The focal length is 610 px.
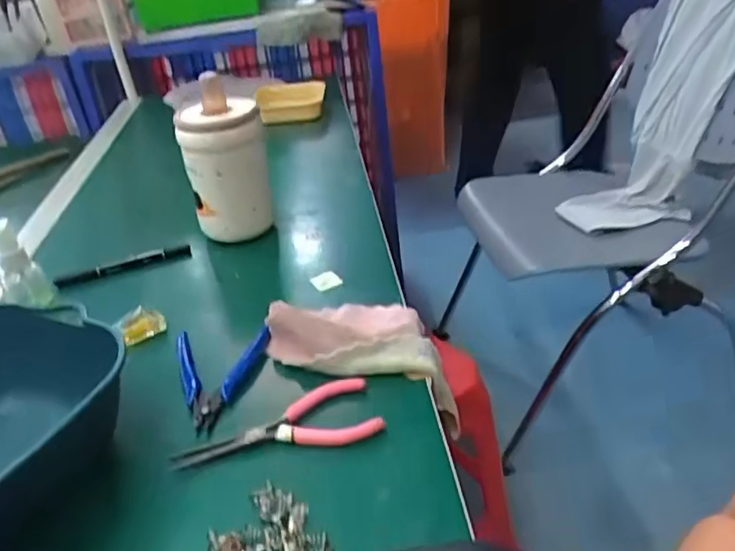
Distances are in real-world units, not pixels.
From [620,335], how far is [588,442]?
0.270 metres

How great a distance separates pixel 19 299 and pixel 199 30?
2.800 feet

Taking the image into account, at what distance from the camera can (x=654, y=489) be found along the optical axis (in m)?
1.415

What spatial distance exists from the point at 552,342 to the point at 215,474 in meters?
1.422

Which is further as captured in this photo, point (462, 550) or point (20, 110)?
point (20, 110)

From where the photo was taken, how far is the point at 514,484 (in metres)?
1.331

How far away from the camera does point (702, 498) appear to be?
1.432 meters

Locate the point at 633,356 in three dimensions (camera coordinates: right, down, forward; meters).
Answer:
(0.542, 0.166, 1.269)

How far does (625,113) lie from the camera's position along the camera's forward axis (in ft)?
5.452

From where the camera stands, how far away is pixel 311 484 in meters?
0.385

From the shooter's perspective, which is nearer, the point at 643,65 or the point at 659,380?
the point at 659,380

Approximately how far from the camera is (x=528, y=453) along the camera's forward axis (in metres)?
1.309

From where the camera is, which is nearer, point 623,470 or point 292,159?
point 292,159

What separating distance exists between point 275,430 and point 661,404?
1175mm

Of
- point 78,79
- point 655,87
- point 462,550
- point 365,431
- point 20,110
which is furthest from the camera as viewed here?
point 20,110

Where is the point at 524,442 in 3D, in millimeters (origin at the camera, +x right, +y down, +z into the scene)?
(326, 347, 1287)

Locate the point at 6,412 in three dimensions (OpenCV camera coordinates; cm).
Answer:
(-27.3, 10.3, 45.6)

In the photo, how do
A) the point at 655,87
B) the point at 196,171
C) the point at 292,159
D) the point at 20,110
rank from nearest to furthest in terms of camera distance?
the point at 196,171, the point at 292,159, the point at 655,87, the point at 20,110

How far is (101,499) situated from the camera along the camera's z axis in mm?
378

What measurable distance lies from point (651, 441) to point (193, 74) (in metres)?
1.483

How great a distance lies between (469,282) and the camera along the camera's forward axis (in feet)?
5.179

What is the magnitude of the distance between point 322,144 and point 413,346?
0.660m

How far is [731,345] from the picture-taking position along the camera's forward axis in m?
1.324
